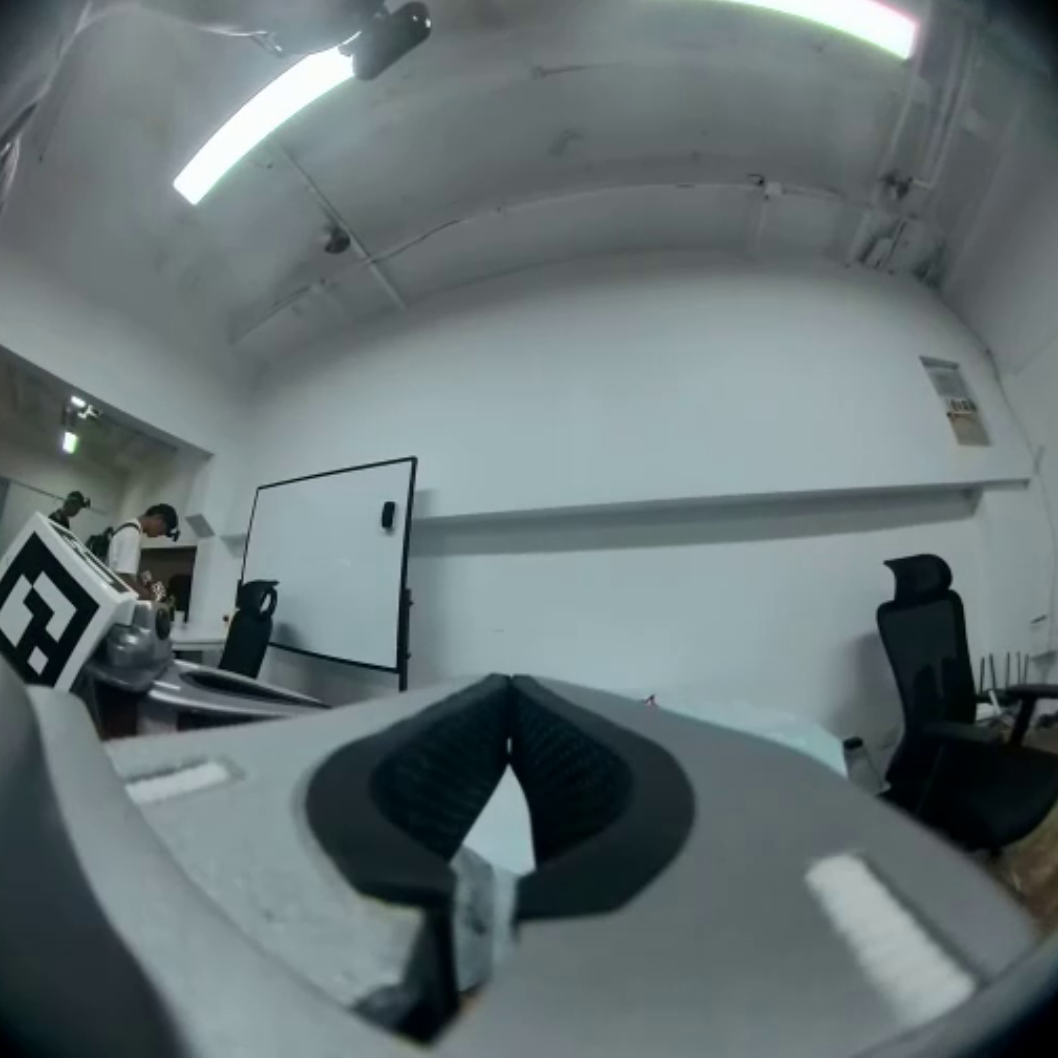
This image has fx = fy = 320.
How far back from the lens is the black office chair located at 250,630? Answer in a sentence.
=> The depth is 1045 millimetres.
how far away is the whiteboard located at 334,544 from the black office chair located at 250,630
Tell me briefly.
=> 527 millimetres or so.
